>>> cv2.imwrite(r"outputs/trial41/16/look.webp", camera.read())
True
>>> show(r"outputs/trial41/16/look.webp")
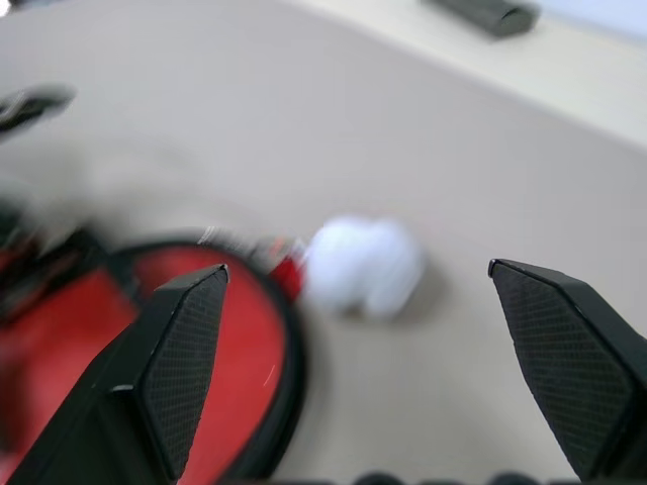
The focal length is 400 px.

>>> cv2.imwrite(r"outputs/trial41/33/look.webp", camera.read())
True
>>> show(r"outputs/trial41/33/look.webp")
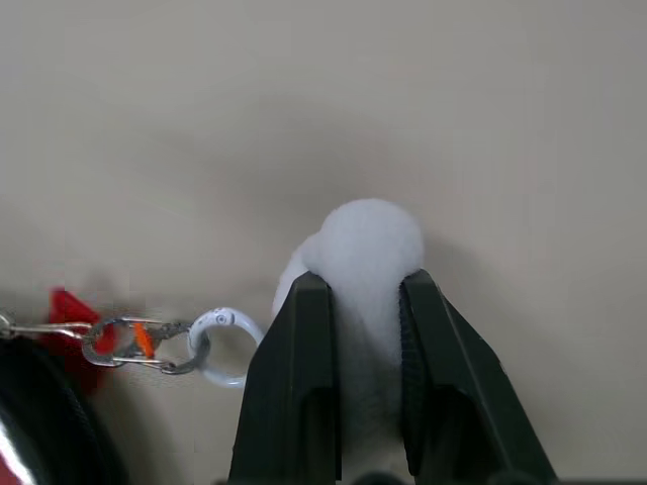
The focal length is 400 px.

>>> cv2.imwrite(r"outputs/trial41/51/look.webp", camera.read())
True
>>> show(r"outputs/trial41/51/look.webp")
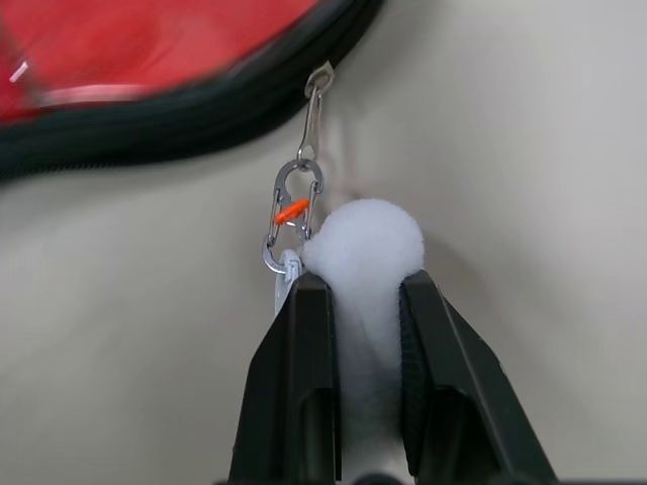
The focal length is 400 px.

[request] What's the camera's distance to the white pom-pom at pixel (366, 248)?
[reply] ~3.1 inches
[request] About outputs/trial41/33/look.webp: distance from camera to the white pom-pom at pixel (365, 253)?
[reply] ~3.1 inches
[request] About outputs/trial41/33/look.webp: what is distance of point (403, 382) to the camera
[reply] ~2.8 inches
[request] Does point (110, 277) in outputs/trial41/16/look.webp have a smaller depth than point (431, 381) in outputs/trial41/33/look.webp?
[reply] No
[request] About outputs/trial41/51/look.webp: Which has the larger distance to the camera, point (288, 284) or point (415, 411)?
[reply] Point (288, 284)
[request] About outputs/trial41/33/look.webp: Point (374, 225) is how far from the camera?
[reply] ~3.2 inches
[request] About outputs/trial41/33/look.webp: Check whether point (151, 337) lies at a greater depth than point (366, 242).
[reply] Yes
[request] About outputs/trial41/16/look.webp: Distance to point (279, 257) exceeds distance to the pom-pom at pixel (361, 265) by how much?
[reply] ~1.8 inches
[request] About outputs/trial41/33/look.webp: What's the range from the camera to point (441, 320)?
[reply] ~2.7 inches
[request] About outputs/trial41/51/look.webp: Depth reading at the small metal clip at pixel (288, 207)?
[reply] ~4.7 inches
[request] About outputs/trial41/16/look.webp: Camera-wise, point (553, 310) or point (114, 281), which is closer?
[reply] Point (553, 310)
